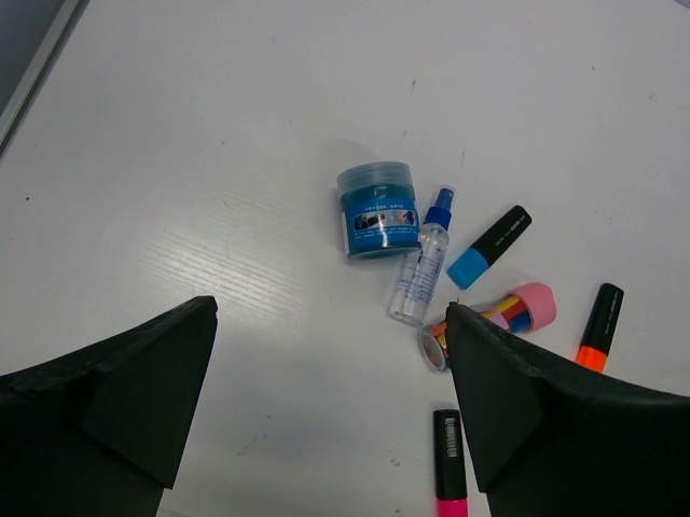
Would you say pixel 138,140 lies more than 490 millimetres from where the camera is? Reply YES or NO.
NO

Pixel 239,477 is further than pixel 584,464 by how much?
274 millimetres

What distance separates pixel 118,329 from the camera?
331 millimetres

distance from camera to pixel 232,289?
354 millimetres

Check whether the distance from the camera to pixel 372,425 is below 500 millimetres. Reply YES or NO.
YES

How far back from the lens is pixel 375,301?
380 millimetres

